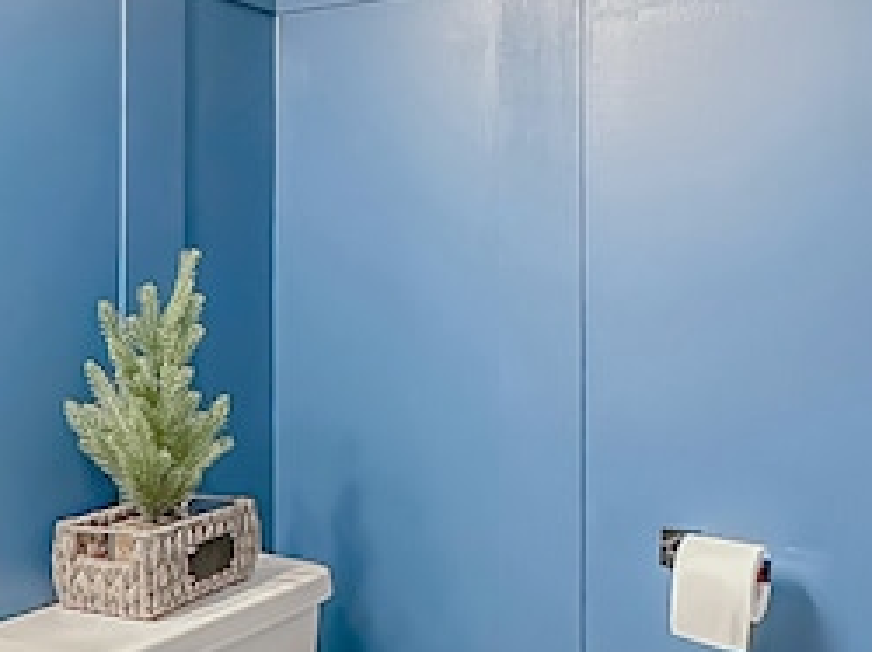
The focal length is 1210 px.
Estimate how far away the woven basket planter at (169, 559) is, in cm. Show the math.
Edge pixels: (50, 569), (262, 551)
Physical size ≈ 29.0 cm
Size in pixels = √((262 − 50)² + (569 − 551)²) = 213 px
Distance from the camera = focal length × physical size ÷ size in pixels = 1210 × 29.0 ÷ 213 = 164.7 cm
